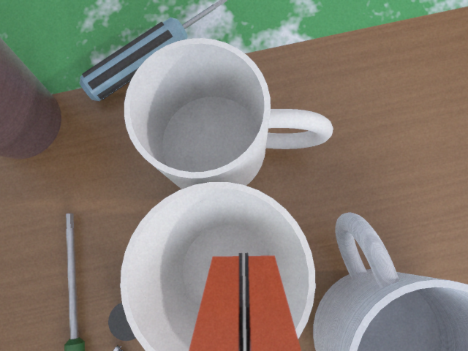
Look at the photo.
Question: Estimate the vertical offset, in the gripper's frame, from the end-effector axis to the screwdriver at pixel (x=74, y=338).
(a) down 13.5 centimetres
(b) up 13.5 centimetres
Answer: (a)

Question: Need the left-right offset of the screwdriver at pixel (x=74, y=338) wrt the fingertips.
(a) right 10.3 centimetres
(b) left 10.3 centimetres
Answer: (b)

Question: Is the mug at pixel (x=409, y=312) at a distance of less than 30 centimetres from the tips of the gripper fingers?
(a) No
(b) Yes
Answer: (b)

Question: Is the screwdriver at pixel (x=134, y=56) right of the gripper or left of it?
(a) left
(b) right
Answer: (a)

